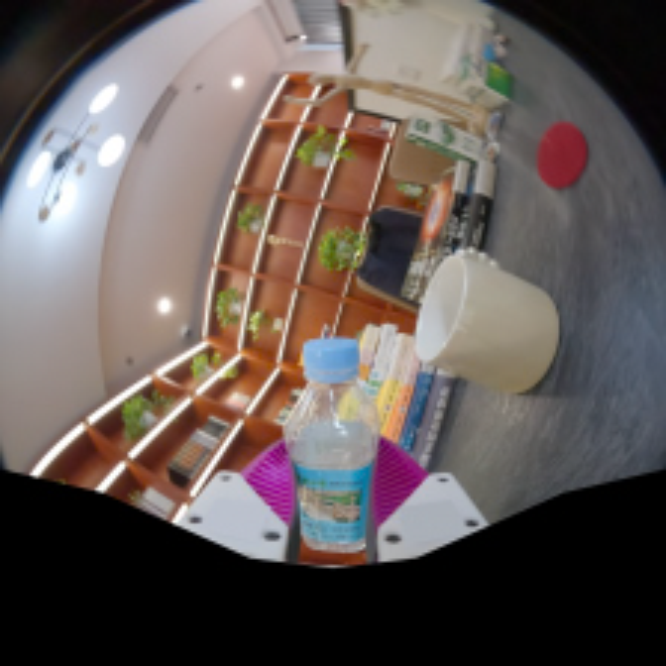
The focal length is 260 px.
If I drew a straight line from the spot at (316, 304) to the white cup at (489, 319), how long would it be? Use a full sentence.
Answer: The real-world distance between the spot at (316, 304) and the white cup at (489, 319) is approximately 2.389 m.
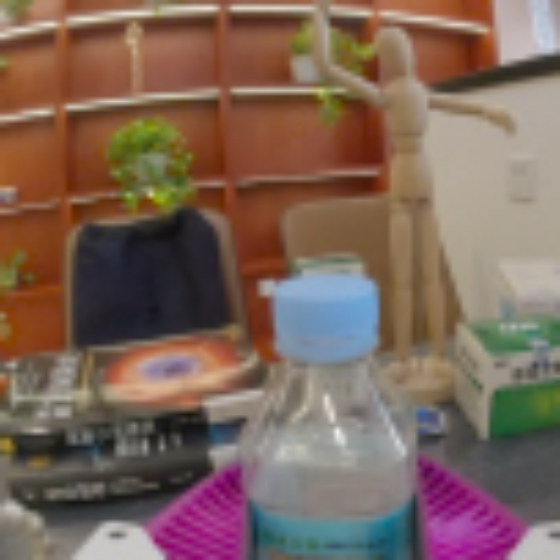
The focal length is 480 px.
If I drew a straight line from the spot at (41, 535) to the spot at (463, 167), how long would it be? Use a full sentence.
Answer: The real-world distance between the spot at (41, 535) and the spot at (463, 167) is approximately 1.172 m.
